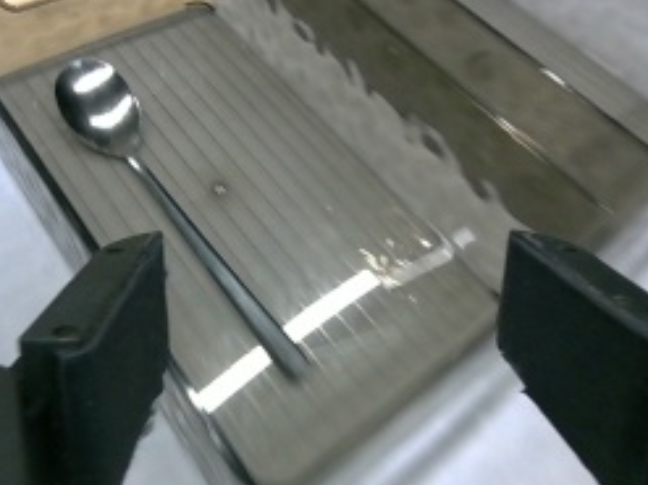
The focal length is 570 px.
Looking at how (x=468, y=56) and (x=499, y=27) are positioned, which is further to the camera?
(x=499, y=27)

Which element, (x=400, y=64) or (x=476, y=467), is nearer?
(x=476, y=467)

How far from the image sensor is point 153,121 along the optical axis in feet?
0.933

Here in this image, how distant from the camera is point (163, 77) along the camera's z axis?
303 mm

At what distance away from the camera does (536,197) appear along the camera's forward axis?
221 millimetres

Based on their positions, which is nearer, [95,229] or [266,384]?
[266,384]

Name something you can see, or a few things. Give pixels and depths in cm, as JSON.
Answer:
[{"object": "shiny metal spoon", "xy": [129, 153], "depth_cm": 27.0}]

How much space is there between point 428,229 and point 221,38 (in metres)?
0.166

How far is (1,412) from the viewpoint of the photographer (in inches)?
2.34

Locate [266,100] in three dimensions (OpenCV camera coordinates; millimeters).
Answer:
(-32, -77, 307)

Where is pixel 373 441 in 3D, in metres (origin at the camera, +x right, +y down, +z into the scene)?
(0.019, 0.076, 0.221)

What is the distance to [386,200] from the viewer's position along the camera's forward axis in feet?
0.932

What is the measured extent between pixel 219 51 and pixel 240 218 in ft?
0.385

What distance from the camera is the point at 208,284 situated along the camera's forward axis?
241 millimetres

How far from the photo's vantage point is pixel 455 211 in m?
0.261

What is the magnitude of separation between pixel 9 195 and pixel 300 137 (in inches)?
5.61

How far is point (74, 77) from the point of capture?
258 mm
